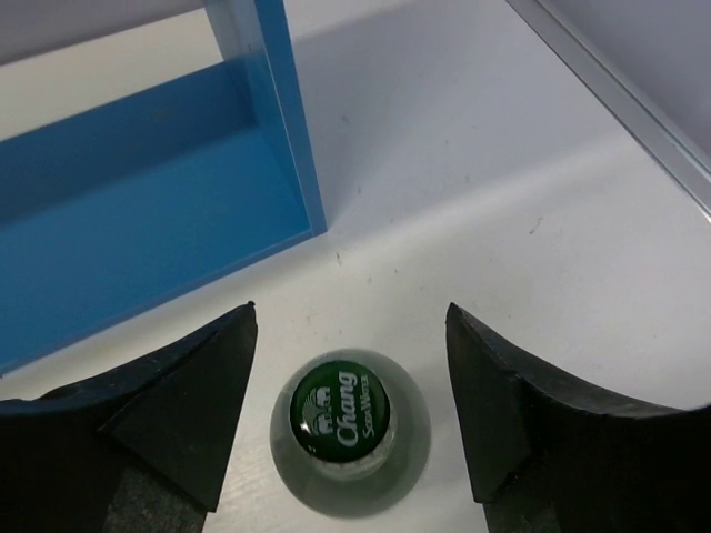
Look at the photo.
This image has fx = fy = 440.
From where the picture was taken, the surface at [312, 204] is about 11.5 inches away.
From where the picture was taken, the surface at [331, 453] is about 4.3 inches away.
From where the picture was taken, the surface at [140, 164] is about 13.7 inches away.
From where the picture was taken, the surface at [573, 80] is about 15.4 inches away.
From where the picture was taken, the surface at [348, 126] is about 14.7 inches away.
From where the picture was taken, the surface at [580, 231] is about 12.8 inches away.
